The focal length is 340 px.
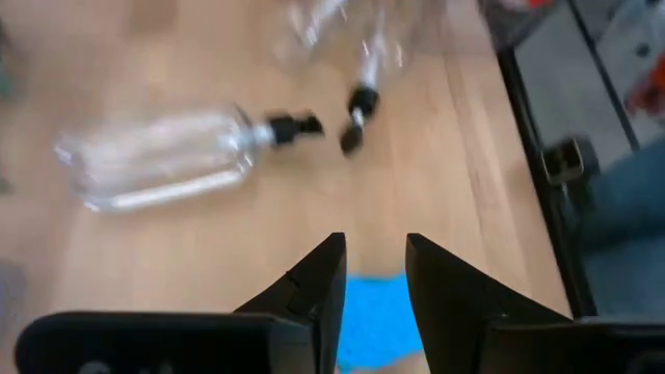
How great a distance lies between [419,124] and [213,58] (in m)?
0.246

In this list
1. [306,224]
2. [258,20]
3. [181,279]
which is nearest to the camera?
[181,279]

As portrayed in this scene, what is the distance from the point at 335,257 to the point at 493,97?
18.12 inches

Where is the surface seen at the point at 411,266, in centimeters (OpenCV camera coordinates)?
(2.0, 1.9, 8.7)

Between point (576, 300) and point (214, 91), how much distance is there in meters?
0.454

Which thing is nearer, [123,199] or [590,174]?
[123,199]

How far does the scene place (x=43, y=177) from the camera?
0.274 meters

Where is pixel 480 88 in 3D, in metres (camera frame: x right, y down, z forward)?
(0.201, -0.142, 0.464)

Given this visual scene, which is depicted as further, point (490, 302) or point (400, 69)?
point (400, 69)

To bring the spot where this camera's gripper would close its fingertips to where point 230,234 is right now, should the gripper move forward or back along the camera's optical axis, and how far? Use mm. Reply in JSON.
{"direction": "forward", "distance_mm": 192}

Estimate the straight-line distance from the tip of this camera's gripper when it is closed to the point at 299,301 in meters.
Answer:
0.048

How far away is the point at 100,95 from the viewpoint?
310 millimetres

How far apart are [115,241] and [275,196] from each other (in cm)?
13.8

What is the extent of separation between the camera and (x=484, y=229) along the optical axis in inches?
14.85

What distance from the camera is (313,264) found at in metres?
0.082

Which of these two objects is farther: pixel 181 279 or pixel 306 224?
pixel 306 224

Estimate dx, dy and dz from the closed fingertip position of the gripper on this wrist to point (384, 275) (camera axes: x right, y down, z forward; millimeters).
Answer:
(37, 63, 216)

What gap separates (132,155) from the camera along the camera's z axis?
0.298 m

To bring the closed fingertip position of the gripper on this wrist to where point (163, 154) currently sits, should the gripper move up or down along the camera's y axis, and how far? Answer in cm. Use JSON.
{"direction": "up", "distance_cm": 5.2}

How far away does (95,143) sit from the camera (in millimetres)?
292

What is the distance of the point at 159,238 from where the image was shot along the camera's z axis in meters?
0.282

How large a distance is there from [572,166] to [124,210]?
1.493ft

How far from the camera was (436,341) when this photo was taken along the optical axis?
7.3cm

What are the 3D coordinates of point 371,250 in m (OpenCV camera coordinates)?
(0.035, 0.059, 0.332)

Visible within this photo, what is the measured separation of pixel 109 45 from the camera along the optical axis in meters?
0.331

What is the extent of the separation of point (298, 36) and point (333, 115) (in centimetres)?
11.2

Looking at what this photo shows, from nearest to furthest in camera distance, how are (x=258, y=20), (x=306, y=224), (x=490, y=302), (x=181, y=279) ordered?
(x=490, y=302), (x=181, y=279), (x=306, y=224), (x=258, y=20)
